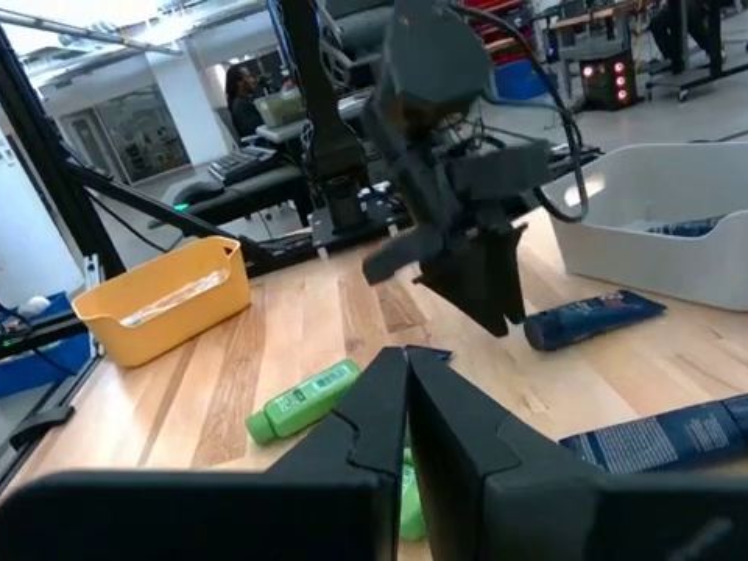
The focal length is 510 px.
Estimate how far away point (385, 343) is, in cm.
47.8
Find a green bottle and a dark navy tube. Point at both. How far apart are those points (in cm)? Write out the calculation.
Green bottle: at (306, 402), depth ≈ 38.6 cm
Dark navy tube: at (563, 326), depth ≈ 38.1 cm
Offset across the image ≈ 20.4 cm
Depth offset = 38.6 - 38.1 = 0.5 cm
Straight-line distance = sqrt(offset across the image^2 + depth offset^2) = sqrt(20.4^2 + 0.5^2) = 20.4 cm
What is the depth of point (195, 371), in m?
0.544
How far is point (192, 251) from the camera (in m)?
0.708
